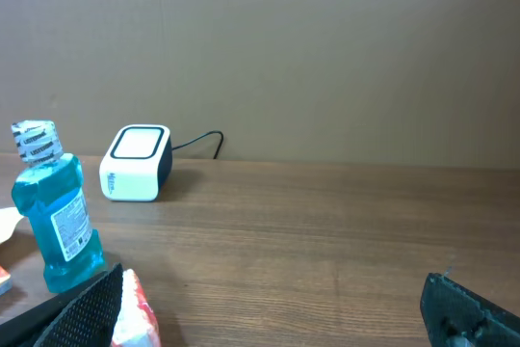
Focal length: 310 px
(1) Would it be correct to say the bottle at (46, 192) sits farther from the lens than the white barcode scanner? Return JSON.
Solution: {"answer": "no"}
(2) Seen from the camera, to align the gripper with the white barcode scanner, should I move the white barcode scanner right or left? Return JSON.
Solution: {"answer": "right"}
(3) In a camera frame with z pointing forward, is the z-offset from the white barcode scanner to the bottle at (46, 192) positive or negative? Return JSON.
Solution: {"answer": "negative"}
